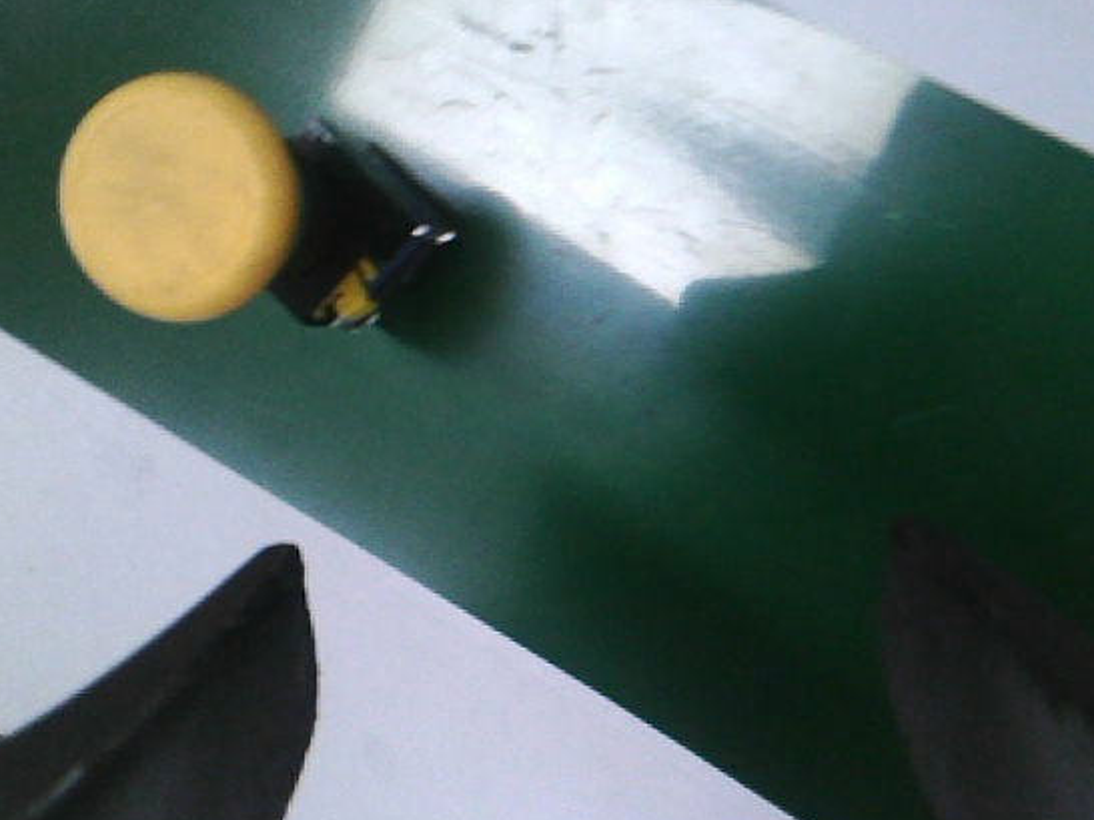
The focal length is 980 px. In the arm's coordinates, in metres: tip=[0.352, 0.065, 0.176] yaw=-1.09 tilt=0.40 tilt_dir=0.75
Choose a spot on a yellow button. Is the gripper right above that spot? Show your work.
Yellow button: pixel (177, 181)
Where the gripper would land: (657, 504)
Error right in the picture: about -0.063 m
Error up in the picture: about 0.058 m
Picture right, in the arm's axes = (cos(yaw), sin(yaw)) = (cos(-1.09), sin(-1.09)) = (0.462, -0.887)
Picture up, in the arm's axes = (-sin(yaw), cos(yaw)) = (0.887, 0.462)
Move = error right * picture right + error up * picture up = -0.063 * (0.462, -0.887) + 0.058 * (0.887, 0.462) = (0.022, 0.083) m
Goal = tip + move = (0.352, 0.065) + (0.022, 0.083) = (0.374, 0.148) m
Length of the move = sqrt(0.022^2 + 0.083^2) = 0.086 m
Lined up (within 0.02 m)? 0.086 >= 0.02, so no
